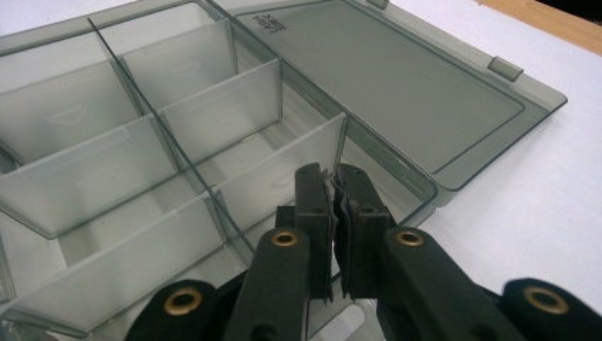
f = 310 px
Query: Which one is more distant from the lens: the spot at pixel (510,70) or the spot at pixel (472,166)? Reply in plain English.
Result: The spot at pixel (510,70) lies farther out.
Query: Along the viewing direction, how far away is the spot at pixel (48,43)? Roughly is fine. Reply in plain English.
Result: That's 0.16 metres.
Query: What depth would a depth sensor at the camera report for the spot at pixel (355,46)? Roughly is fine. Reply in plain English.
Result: I'd say 0.23 metres.
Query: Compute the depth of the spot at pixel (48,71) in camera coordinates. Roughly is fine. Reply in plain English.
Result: It's 0.17 metres away.
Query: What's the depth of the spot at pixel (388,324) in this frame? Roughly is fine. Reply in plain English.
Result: I'd estimate 0.07 metres.
